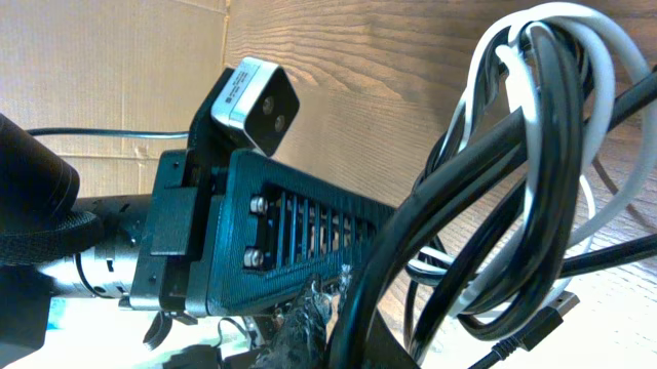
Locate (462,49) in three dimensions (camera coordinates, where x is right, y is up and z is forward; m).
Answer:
(0.102, 0.099, 0.247)

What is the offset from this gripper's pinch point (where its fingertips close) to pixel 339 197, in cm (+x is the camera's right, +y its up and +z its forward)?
(0.6, 2.9, 3.9)

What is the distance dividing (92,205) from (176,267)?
0.247 feet

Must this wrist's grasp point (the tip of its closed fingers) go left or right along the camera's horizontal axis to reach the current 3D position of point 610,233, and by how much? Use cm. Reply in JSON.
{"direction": "right", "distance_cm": 14.8}

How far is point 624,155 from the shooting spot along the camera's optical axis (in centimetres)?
16.6

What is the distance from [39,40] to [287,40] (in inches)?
21.26

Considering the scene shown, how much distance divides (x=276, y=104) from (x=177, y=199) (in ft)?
0.26

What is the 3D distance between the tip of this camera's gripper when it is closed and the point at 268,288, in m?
0.03

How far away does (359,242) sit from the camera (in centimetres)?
13.1

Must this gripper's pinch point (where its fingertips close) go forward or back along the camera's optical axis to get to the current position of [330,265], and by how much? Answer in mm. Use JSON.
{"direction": "forward", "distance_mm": 31}

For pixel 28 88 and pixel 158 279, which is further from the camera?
pixel 28 88

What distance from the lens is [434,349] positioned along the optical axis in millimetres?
265

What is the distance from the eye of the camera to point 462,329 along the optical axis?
244mm

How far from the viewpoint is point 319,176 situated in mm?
425

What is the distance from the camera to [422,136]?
0.918ft

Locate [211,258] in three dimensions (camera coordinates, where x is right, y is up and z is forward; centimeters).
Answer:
(-4.0, -2.7, 11.9)

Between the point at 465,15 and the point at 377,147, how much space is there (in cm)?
13.3

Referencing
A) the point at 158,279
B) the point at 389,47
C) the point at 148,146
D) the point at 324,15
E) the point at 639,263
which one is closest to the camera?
the point at 158,279

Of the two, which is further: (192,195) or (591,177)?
(591,177)

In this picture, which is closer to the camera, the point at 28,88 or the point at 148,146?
the point at 28,88

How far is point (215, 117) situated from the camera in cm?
16.2

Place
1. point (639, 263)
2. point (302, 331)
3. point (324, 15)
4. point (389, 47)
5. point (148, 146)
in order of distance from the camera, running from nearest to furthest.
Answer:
1. point (302, 331)
2. point (639, 263)
3. point (389, 47)
4. point (324, 15)
5. point (148, 146)

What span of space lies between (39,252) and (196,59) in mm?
767

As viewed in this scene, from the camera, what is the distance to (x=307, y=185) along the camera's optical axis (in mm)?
134

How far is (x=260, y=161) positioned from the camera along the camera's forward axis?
0.436 feet

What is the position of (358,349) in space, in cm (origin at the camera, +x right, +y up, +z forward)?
(0.6, -3.1, 6.2)

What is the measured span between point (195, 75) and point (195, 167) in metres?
0.77
